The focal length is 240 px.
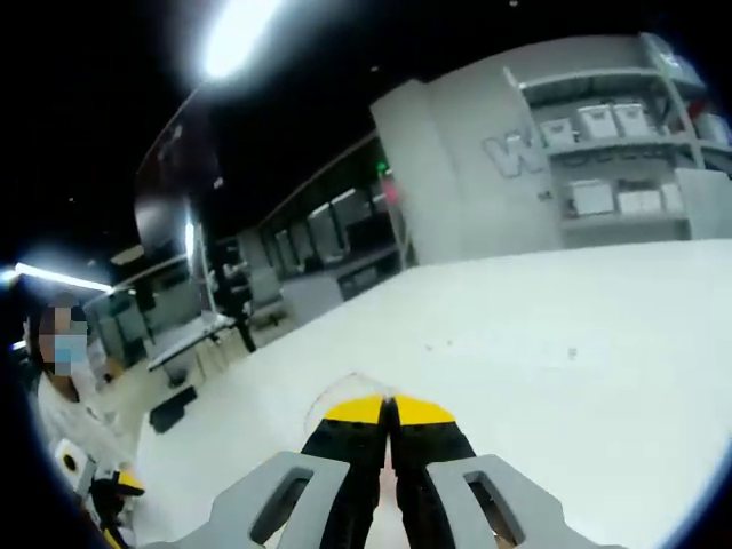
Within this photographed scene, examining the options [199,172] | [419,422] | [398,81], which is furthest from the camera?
[398,81]

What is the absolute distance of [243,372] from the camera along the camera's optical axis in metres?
0.51

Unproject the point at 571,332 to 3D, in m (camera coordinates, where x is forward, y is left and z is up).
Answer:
(0.278, -0.288, -0.074)

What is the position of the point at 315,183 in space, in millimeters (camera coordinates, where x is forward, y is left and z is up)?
(4086, 1227, 1849)

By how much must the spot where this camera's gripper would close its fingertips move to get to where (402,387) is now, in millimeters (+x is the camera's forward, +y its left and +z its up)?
(189, -18, -90)

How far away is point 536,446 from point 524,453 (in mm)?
14

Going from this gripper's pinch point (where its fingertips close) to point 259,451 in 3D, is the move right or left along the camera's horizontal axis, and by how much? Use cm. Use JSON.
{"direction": "left", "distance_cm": 17.5}

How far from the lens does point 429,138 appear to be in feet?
7.98

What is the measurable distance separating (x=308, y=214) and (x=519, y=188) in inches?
144.59

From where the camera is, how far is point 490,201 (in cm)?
230.1

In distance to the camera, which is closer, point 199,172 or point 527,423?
point 527,423

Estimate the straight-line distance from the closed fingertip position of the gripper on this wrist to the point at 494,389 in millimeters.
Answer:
189

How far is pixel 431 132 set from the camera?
2378mm

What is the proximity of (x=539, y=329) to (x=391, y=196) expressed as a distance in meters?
2.90

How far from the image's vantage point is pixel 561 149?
4.158ft

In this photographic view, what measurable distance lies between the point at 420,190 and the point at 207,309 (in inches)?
104.63

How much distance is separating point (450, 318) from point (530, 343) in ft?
0.65

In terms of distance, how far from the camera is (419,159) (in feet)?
8.55

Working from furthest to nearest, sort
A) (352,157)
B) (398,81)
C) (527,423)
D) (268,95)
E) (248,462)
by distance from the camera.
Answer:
1. (352,157)
2. (398,81)
3. (268,95)
4. (248,462)
5. (527,423)

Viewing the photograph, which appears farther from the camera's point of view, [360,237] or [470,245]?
[360,237]

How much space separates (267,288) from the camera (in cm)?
322.0

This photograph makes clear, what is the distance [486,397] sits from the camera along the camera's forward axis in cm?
24.1

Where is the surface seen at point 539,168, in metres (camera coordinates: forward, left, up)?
(1.810, -1.555, 1.132)

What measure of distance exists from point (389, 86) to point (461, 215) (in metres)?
2.00

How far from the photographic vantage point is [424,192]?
2722 millimetres

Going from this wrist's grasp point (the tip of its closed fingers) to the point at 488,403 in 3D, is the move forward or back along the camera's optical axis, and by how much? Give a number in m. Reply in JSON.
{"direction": "forward", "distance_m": 0.103}

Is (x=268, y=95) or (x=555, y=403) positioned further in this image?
(x=268, y=95)
